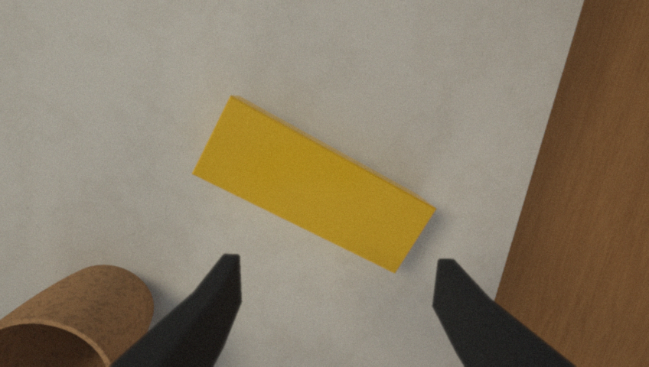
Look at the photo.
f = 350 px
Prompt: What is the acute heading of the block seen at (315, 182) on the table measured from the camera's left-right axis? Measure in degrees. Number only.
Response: 29

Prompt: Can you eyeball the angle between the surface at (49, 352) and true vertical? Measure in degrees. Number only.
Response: 6

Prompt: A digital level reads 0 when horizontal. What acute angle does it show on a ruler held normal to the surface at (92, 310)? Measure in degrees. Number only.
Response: 1

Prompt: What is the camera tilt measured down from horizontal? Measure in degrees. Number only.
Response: 75

